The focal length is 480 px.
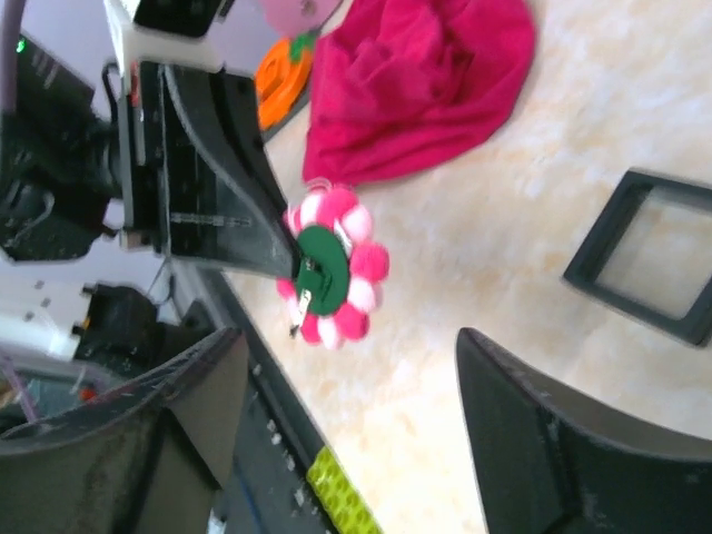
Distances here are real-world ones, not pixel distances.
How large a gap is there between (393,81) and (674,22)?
0.180 m

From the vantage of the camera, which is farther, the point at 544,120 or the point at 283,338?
the point at 283,338

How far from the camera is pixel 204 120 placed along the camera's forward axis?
0.236 m

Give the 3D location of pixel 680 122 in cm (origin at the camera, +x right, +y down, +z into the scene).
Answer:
(17.7, -7.9, 25.9)

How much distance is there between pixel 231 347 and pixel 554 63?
31.8 centimetres

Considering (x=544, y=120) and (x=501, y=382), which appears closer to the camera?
(x=501, y=382)

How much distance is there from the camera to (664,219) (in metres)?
0.247

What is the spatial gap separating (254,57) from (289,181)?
12.24 inches

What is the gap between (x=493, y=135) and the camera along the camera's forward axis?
0.360 m

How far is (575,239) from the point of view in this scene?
283 millimetres

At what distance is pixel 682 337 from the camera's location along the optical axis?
8.15 inches

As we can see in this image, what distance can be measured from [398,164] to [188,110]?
21.3cm

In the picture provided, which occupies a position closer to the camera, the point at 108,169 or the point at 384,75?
the point at 108,169

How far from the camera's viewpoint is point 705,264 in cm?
22.7

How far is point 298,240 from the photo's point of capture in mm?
216

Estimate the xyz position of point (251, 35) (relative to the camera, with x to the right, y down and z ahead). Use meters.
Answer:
(-0.164, -0.364, 0.756)

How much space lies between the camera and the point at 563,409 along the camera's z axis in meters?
0.082

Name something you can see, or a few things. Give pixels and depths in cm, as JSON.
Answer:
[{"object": "garment", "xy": [423, 83], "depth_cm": 34.8}, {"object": "brooch", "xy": [334, 267], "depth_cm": 20.2}]
